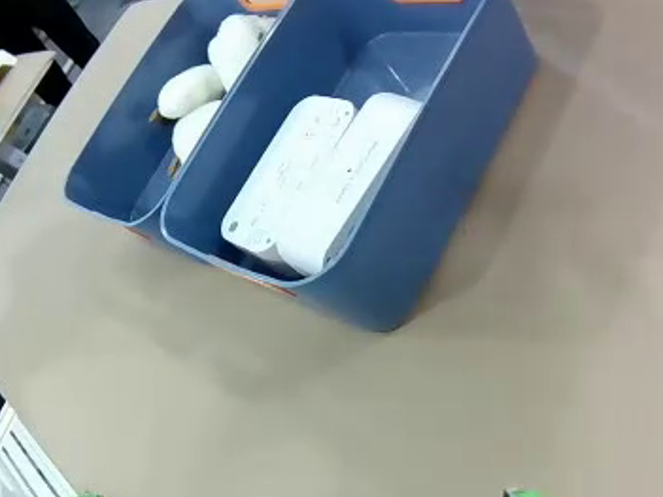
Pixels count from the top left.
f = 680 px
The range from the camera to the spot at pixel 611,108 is 44.3 centimeters.
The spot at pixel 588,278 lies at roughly 39.6 centimeters from the camera.
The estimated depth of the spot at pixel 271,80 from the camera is 55.7 centimeters.
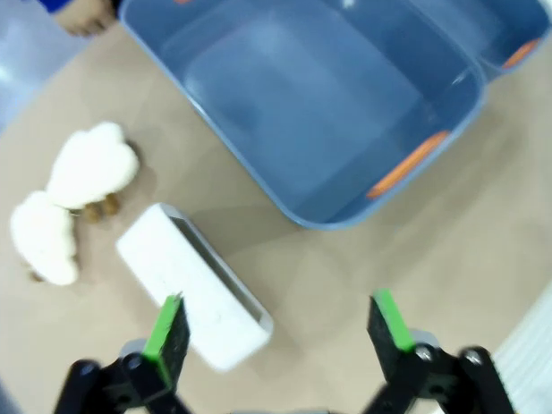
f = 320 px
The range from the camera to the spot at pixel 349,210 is 24.2 centimeters.
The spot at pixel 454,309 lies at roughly 28.5 centimeters from the camera.
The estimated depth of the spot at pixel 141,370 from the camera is 8.7 centimeters.
